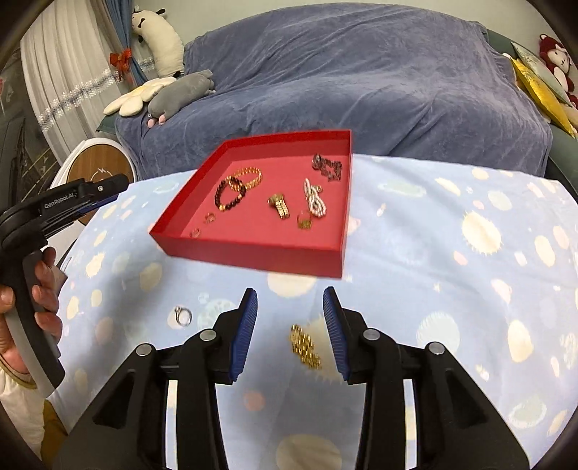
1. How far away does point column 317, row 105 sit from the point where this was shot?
69.0 centimeters.
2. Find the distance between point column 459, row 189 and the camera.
25.8 centimeters.
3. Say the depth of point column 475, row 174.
27.4 centimeters.
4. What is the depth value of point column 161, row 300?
23.7 centimeters.
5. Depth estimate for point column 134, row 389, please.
4.4 centimeters.
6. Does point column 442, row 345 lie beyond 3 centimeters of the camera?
Yes.
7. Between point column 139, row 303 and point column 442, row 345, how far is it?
31.6 centimeters.
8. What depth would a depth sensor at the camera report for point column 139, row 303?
23.9 centimeters.
